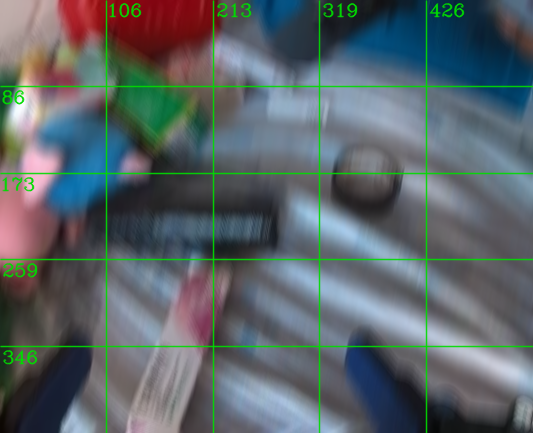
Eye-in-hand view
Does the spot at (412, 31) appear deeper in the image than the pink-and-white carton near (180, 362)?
yes

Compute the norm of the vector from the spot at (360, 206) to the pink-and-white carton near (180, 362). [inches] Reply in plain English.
In the real scene, the spot at (360, 206) and the pink-and-white carton near (180, 362) are separated by 6.3 inches, point to point.

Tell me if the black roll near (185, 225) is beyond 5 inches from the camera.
yes

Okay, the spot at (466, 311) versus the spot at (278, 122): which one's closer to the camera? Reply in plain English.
Of the spot at (466, 311) and the spot at (278, 122), the lower depth value goes to the spot at (466, 311).

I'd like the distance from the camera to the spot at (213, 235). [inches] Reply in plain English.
From where the picture was taken, the spot at (213, 235) is about 8.1 inches away.

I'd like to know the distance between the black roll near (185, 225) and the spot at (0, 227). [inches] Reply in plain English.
Taking depth into account, the black roll near (185, 225) and the spot at (0, 227) are 5.6 inches apart.

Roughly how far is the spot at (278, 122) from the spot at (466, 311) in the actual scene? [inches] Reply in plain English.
The estimated distance from the spot at (466, 311) to the spot at (278, 122) is 9.6 inches.

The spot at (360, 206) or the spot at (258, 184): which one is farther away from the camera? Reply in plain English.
Of the spot at (360, 206) and the spot at (258, 184), the more distant from the viewpoint is the spot at (258, 184).

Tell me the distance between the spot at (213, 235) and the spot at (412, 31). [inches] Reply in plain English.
The segment joining the spot at (213, 235) and the spot at (412, 31) has a length of 14.9 inches.

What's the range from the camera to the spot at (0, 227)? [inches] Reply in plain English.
Measured from the camera, the spot at (0, 227) is 7.0 inches away.

